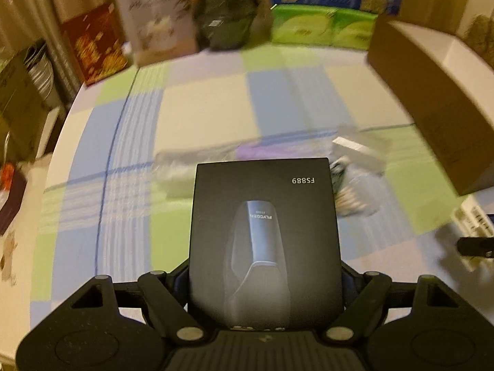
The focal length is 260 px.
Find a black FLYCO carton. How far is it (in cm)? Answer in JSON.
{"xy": [265, 258], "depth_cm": 11.9}
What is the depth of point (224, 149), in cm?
32.3
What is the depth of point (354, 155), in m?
0.310
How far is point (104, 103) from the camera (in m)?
0.384
